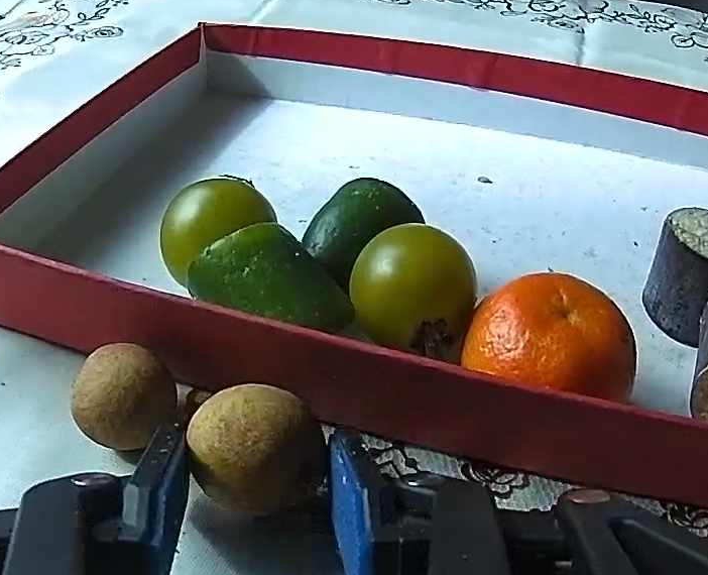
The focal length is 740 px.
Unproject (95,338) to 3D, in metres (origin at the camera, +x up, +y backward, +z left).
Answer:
(-0.014, -0.190, 0.068)

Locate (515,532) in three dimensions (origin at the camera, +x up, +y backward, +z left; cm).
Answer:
(-3.1, -9.1, -2.1)

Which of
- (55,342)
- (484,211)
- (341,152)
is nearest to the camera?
(55,342)

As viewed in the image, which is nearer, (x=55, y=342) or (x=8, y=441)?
(x=8, y=441)

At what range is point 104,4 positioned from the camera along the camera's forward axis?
1.553 feet

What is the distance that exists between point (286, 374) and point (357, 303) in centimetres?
2.8

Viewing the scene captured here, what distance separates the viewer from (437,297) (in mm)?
182

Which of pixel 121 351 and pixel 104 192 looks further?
pixel 104 192

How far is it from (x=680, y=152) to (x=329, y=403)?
0.206 metres

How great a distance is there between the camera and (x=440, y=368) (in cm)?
15.6

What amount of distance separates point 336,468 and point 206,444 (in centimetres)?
2.5

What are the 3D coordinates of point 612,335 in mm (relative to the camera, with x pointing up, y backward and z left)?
(-11, -169, -61)

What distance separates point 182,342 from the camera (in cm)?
17.7

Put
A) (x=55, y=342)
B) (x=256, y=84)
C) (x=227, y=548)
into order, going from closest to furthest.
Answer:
(x=227, y=548) < (x=55, y=342) < (x=256, y=84)

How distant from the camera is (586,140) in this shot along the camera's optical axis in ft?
1.004

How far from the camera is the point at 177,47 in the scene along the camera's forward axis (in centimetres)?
31.0

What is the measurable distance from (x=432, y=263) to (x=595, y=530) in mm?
107

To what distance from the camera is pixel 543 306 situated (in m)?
0.172

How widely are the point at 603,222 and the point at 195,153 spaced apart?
0.525 feet

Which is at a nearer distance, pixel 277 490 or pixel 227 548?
pixel 277 490

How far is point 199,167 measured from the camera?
284 millimetres

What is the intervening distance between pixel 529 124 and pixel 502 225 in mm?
72

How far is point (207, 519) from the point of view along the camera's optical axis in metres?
0.163
